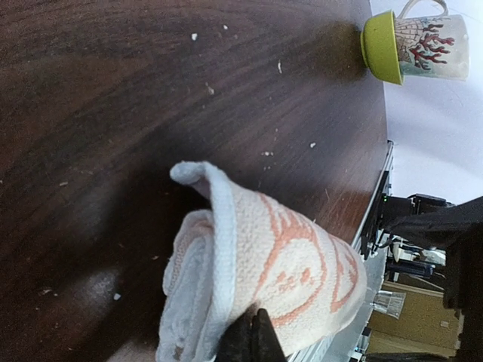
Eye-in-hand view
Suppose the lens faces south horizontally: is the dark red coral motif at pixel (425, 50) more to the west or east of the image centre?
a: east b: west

b: west

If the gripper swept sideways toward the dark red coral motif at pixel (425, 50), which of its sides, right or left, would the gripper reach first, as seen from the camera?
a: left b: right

a: left

